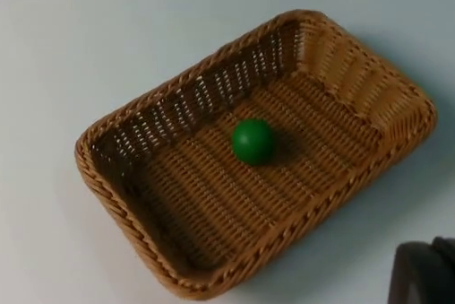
Tell me how long the basket at column 367, row 88 is, end to end.
Roughly 29.5 centimeters
